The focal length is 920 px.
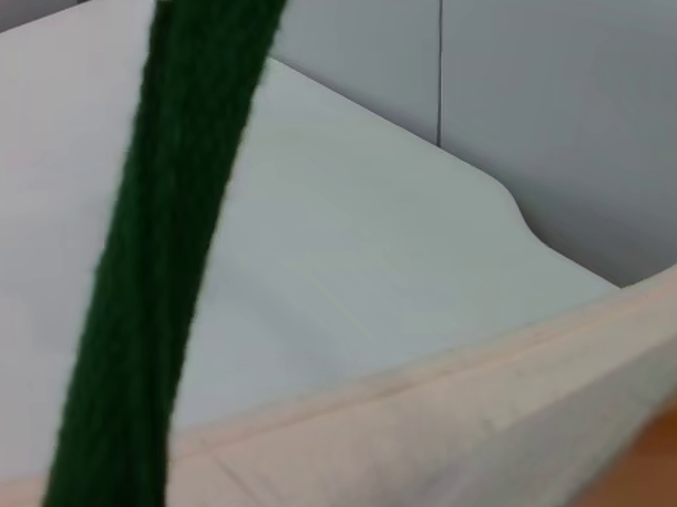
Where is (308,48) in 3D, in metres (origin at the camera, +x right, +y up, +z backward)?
(-0.018, 0.126, -0.567)

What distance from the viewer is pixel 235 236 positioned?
1.493 ft

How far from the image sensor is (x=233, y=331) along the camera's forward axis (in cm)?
40.3

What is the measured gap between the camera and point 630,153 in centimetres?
41.4

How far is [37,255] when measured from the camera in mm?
455

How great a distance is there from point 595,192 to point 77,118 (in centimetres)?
30.7

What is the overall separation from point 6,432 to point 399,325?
0.542 ft

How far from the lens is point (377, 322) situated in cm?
40.1

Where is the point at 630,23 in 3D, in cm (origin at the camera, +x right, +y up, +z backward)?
(11.9, 9.4, -38.4)

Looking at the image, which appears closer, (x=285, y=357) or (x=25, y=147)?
(x=285, y=357)

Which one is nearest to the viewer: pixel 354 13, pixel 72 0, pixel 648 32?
pixel 648 32

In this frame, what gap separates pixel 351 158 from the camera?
0.503 metres

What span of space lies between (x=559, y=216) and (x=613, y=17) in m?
0.109

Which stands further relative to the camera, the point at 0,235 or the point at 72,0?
the point at 72,0

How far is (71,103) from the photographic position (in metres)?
0.573

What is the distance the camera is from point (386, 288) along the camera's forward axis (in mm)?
419

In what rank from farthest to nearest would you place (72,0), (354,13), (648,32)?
(72,0) > (354,13) > (648,32)

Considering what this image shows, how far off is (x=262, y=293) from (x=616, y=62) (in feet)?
0.602

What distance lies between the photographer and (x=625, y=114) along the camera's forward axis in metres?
0.406

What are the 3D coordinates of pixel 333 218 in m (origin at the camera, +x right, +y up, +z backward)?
(-0.003, 0.018, -0.462)

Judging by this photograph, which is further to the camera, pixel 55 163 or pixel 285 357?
pixel 55 163

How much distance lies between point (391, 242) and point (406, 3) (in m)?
0.130

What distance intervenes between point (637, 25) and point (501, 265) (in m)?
0.118
